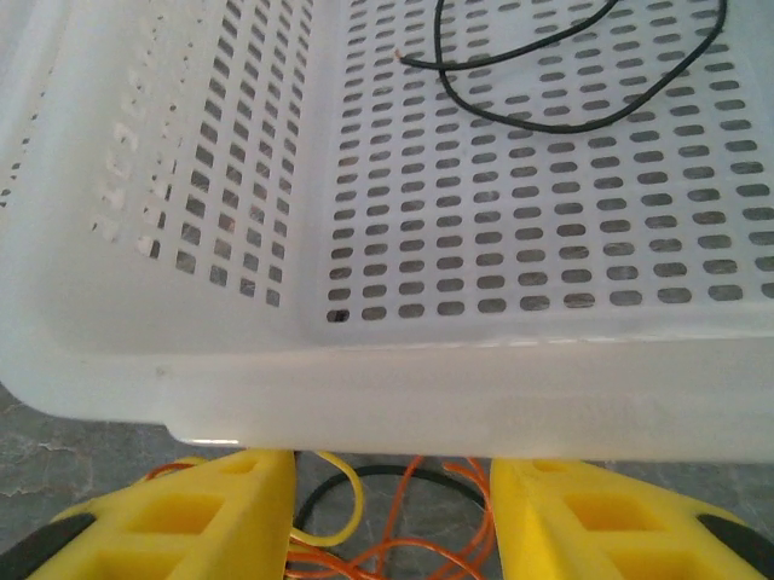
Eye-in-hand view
[INFO] the white slotted plastic basket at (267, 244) left-right offset from the jaws: 2.0 inches left
[INFO] the white slotted plastic basket ahead of fingertips along the approach axis: 4.4 inches
